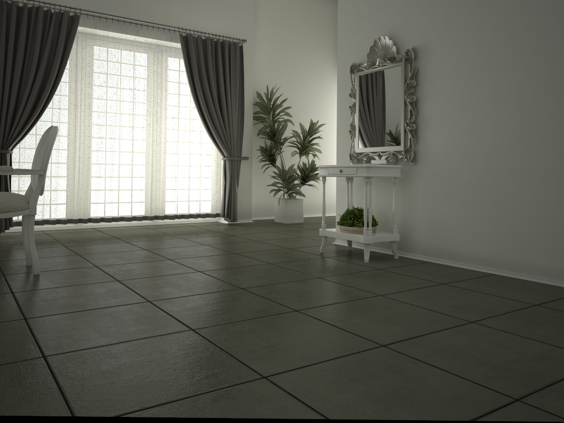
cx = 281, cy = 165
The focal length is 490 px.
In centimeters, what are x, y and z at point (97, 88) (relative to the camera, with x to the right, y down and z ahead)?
(-228, -94, 599)

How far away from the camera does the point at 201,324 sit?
2.30 m

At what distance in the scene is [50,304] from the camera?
261 centimetres

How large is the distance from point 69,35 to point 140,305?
4.20 m

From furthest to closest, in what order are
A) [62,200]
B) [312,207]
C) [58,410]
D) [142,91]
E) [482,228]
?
1. [312,207]
2. [142,91]
3. [62,200]
4. [482,228]
5. [58,410]

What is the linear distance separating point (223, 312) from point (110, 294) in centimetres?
79

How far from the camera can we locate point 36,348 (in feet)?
6.42

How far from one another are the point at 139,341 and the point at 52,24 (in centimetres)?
468

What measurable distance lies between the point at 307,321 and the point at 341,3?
370cm

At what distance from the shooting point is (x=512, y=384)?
5.46 feet

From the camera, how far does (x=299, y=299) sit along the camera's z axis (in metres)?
2.78

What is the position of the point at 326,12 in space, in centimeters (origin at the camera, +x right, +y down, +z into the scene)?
(79, -268, 855)

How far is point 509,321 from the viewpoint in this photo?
2399 mm

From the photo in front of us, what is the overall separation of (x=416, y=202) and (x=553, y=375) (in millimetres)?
2519

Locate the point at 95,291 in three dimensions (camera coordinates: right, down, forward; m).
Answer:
(-1.12, 0.75, 2.92)

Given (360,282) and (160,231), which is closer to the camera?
(360,282)

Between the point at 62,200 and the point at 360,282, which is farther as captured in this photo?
the point at 62,200

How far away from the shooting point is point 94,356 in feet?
6.17

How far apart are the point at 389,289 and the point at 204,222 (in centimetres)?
444

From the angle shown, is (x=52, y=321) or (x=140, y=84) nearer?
(x=52, y=321)

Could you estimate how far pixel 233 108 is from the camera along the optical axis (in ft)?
22.5

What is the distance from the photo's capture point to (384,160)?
4.46 m

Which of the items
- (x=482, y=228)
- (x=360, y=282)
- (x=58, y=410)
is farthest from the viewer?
(x=482, y=228)
